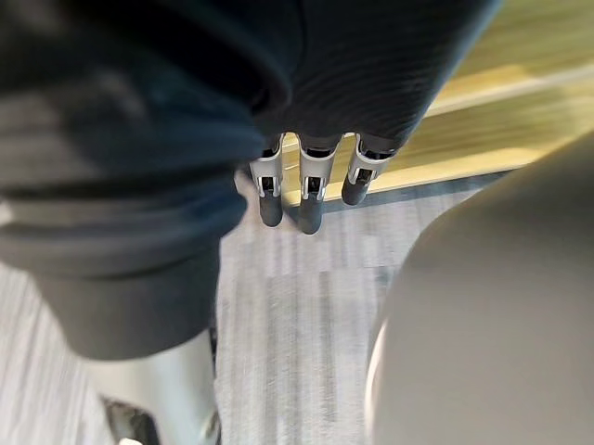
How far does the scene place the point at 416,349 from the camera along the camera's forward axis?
140 mm

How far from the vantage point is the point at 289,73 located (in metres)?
0.052

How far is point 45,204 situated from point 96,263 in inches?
0.47

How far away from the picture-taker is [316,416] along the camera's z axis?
54.9 centimetres

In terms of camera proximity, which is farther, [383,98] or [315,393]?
[315,393]

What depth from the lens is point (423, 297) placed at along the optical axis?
15.0 cm

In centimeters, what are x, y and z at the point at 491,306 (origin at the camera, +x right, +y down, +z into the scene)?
(8.9, 3.2, 12.4)

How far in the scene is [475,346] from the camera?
120mm

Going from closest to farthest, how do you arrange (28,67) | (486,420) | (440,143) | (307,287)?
(28,67)
(486,420)
(440,143)
(307,287)

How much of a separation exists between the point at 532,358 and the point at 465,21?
0.389 ft

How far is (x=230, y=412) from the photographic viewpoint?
0.616m

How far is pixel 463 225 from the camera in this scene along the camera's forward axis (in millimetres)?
160

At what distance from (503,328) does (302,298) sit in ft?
1.720

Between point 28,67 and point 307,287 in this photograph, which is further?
point 307,287

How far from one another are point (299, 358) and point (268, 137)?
0.594 meters

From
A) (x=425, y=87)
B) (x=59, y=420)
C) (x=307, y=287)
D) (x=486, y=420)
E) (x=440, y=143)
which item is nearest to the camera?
(x=425, y=87)

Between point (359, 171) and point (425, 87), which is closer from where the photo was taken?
point (425, 87)

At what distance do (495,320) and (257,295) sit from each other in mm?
584

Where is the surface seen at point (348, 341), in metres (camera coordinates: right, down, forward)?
(0.118, 0.219, 0.565)

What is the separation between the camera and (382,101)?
63 millimetres

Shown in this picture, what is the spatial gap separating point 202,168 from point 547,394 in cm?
13.3

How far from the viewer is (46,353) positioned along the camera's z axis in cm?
91.3

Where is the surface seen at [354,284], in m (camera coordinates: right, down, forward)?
(0.135, 0.108, 0.591)
